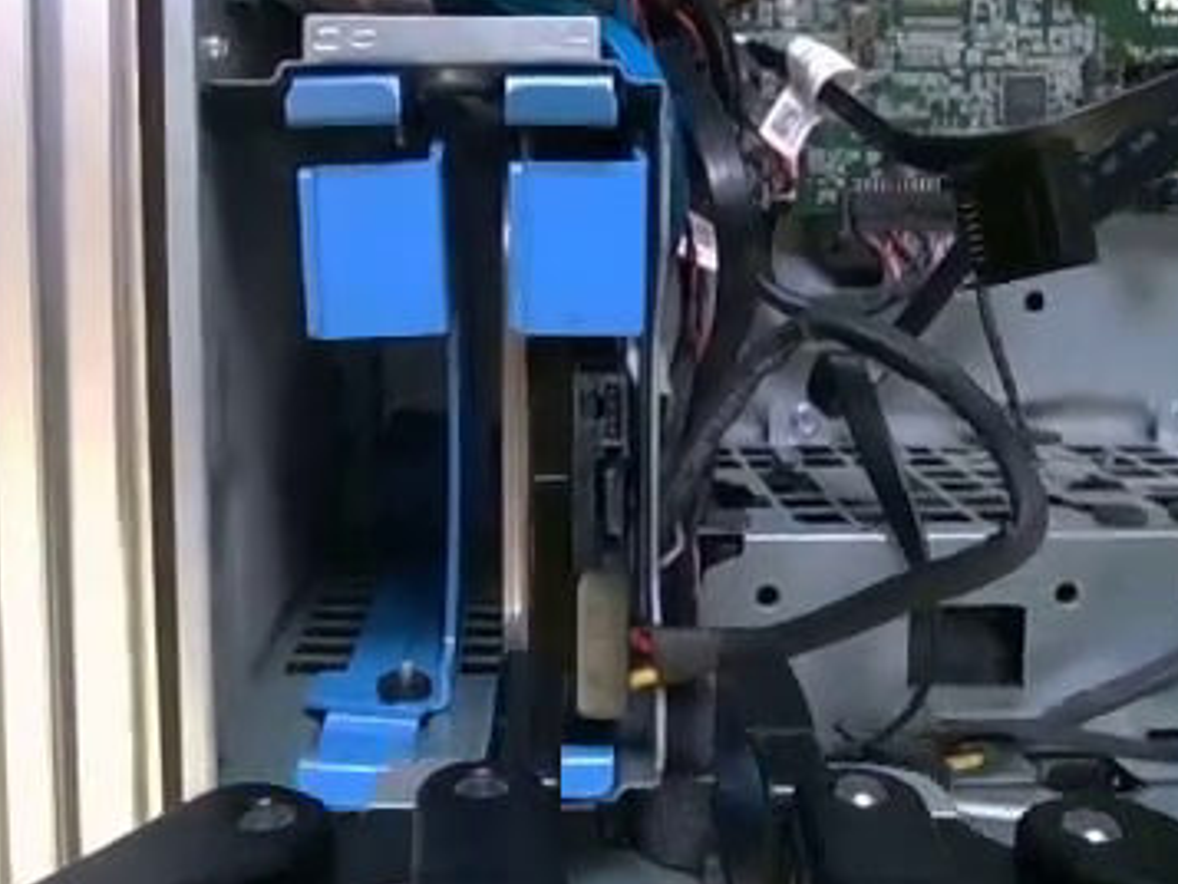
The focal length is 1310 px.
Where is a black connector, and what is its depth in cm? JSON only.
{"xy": [1021, 202], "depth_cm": 13.9}
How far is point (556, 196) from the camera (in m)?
0.19
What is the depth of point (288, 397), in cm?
26.6
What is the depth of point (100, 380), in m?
0.35
